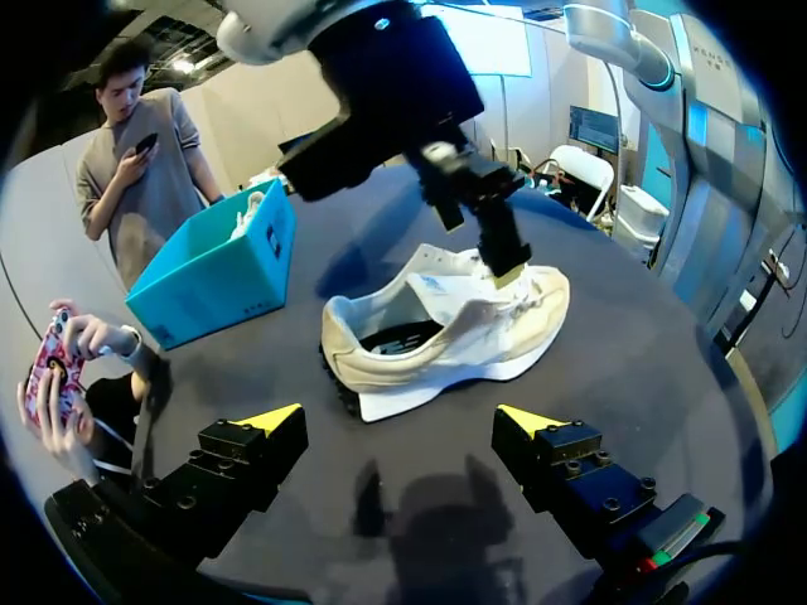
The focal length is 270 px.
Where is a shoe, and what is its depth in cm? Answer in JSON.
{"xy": [435, 343], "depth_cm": 20.3}
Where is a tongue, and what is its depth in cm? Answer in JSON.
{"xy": [444, 290], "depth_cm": 24.2}
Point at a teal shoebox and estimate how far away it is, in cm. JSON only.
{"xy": [208, 282], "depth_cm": 32.9}
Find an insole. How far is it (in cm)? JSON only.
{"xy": [401, 339], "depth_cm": 27.0}
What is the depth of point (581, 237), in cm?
42.9
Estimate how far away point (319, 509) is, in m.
0.189
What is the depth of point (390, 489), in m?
0.201
